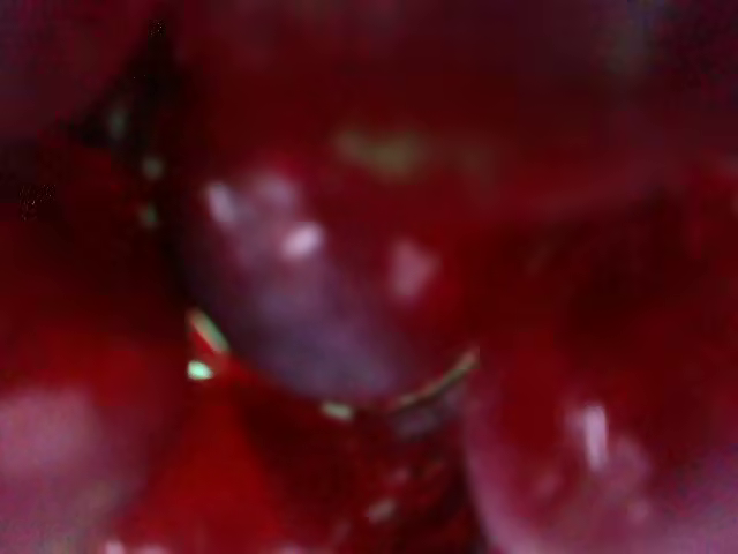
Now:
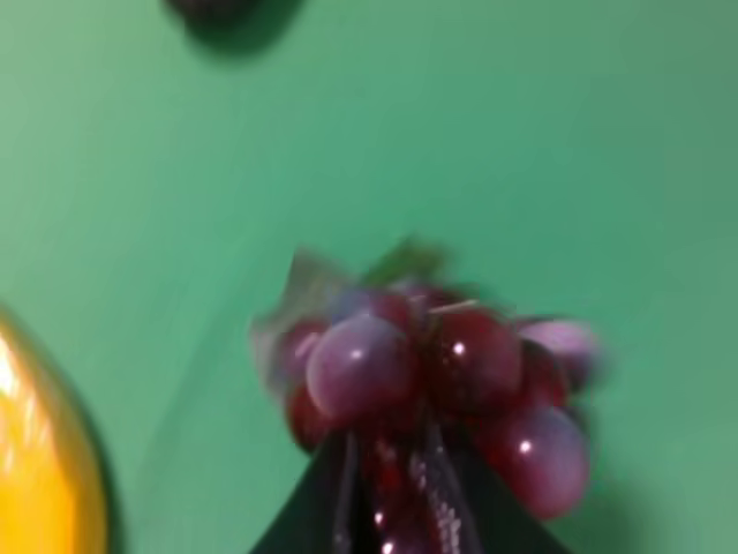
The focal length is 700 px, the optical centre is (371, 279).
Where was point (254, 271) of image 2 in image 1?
out of view
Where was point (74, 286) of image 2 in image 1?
out of view
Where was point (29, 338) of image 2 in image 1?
out of view
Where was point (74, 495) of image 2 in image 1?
out of view
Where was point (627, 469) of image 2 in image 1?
out of view
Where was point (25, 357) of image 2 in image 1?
out of view
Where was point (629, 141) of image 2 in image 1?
out of view
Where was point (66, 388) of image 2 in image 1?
out of view
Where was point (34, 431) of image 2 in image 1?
out of view
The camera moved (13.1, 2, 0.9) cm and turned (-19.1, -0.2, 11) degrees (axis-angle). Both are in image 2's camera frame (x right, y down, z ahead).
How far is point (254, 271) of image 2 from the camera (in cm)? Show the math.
Match in image 1: out of view, so can't triangulate
Depth ≈ 29.3 cm
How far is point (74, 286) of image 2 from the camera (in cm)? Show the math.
Match in image 1: out of view, so can't triangulate
Depth ≈ 29.1 cm
